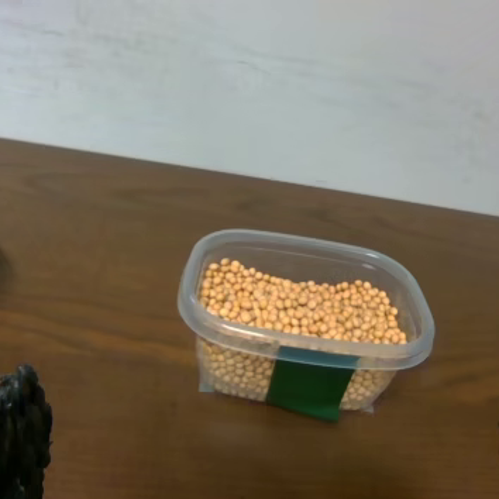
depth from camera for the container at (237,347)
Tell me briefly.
252 mm or so.

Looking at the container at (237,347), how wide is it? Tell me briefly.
The container at (237,347): about 153 mm.

